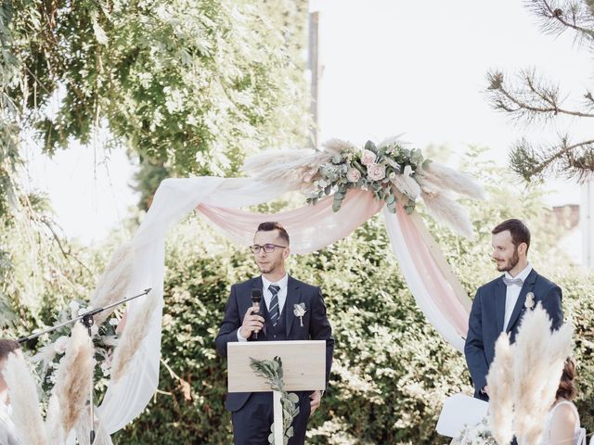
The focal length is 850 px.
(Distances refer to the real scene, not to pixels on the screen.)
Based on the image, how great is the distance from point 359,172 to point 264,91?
4.01 m

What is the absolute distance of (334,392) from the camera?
682 centimetres

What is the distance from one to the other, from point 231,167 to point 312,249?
3209 millimetres

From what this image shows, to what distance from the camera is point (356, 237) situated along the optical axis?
291 inches

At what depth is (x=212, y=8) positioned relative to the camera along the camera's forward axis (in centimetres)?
771

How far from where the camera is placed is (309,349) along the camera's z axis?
3.92 meters

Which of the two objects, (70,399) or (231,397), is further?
(231,397)

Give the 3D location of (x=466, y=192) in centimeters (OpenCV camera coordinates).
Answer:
(100, -18, 501)

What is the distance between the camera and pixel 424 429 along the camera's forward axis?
666 cm

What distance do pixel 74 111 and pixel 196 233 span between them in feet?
5.84

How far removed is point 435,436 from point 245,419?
257 centimetres

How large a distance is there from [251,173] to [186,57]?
2.38 m

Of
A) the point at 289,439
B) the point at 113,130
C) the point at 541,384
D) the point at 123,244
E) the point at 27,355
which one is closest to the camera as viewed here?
the point at 541,384

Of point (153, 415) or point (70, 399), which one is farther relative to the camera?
point (153, 415)

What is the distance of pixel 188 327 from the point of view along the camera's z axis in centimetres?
707

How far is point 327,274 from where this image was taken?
709 cm

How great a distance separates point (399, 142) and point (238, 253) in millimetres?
2499

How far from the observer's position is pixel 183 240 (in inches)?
303

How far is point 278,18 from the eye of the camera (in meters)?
12.1

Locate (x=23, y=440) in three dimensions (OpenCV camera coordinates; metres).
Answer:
(-0.64, 0.51, 1.98)

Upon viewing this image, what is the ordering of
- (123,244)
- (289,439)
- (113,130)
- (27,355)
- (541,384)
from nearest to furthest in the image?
(541,384) → (123,244) → (289,439) → (27,355) → (113,130)

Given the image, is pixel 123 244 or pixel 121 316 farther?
pixel 121 316

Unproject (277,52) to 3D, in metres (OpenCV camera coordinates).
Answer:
(-0.20, -1.82, 9.04)
